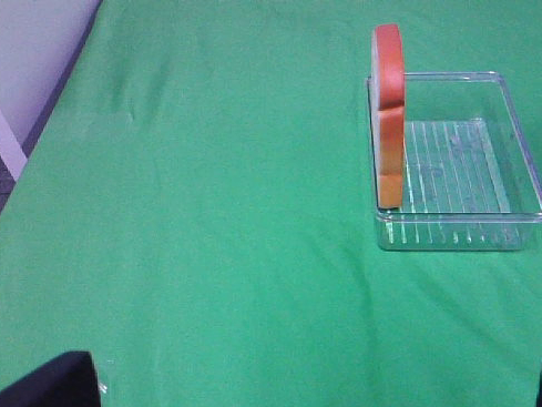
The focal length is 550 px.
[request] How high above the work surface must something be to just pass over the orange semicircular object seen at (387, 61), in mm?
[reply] Its top is 135 millimeters up.
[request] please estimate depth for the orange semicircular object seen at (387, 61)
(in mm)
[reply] Roughly 410 millimeters.
